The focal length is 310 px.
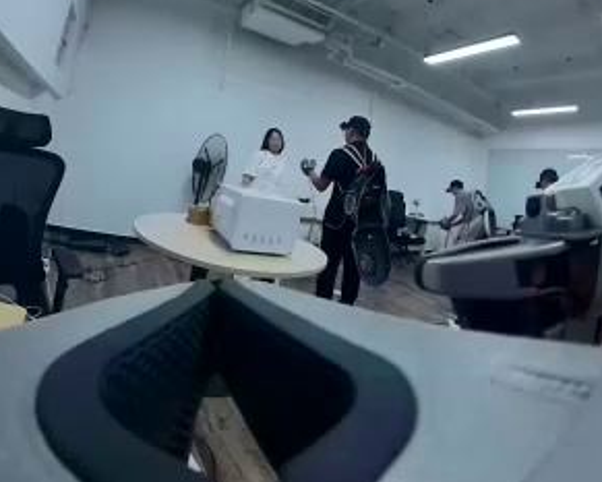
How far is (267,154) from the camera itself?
323.2 cm

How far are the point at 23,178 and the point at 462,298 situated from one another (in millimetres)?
1446

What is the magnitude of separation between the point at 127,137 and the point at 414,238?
4.593 meters

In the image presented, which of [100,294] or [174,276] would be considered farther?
[174,276]

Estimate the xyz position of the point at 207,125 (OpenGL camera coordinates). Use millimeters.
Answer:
(-1069, 1322, -3352)

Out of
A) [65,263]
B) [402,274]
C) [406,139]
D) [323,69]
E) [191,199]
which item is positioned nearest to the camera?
[65,263]

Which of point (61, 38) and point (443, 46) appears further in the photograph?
point (443, 46)

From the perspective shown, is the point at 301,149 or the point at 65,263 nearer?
the point at 65,263

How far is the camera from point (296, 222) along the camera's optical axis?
1.489 metres

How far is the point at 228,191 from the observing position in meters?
1.461

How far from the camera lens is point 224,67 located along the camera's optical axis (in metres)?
3.246

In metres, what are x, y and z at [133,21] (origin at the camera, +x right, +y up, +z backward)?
(-1.809, 2.346, -2.497)

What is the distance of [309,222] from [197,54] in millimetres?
2547

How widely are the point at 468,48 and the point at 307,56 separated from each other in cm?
215.1

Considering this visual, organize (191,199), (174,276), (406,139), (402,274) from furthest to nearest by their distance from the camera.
(406,139), (402,274), (191,199), (174,276)

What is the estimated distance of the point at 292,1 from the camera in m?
2.799

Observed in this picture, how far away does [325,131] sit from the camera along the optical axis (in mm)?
4282

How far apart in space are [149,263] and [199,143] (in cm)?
147.9

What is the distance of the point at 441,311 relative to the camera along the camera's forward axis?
11.466 ft

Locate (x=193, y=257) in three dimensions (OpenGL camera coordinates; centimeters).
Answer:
(-40.4, -7.7, -118.5)

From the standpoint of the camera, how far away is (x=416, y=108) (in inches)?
204.20

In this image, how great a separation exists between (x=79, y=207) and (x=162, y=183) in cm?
96.9

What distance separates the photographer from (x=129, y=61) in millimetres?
2632
